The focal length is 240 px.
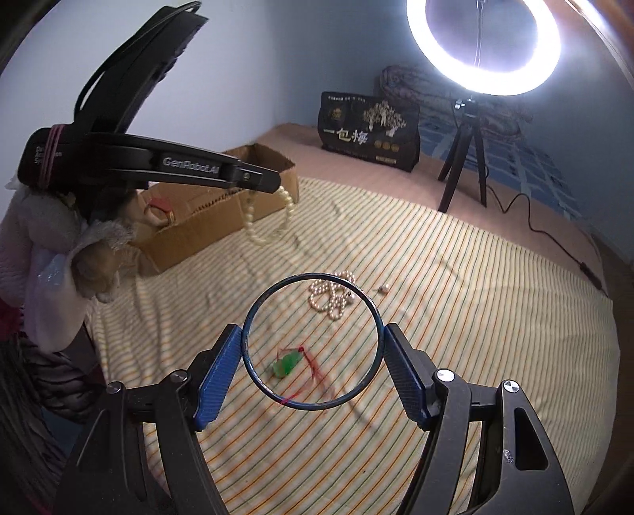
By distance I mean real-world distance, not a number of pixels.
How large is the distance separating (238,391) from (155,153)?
194mm

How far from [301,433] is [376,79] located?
1.350 meters

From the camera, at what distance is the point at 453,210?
0.365m

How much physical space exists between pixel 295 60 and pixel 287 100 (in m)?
0.148

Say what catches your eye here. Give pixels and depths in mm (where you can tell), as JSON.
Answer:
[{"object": "pearl necklace", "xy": [332, 295]}, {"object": "bangle", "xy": [313, 342]}, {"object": "pendant", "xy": [286, 364], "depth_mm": 205}]

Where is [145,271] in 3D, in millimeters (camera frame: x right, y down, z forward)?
(-245, 13, 298)

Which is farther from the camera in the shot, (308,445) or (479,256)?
(479,256)

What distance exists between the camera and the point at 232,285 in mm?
275

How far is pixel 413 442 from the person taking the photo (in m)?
0.146

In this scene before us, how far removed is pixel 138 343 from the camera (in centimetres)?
22.1

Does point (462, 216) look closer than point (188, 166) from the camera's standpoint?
No

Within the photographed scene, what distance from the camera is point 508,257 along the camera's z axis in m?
0.272

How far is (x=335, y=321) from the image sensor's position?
234 millimetres

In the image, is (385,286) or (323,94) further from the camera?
(323,94)

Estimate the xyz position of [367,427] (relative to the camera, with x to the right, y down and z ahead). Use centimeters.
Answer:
(4.4, 13.2, 16.1)

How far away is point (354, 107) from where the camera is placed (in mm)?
445

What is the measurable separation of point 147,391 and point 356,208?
0.349 m

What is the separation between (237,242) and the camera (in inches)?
12.80
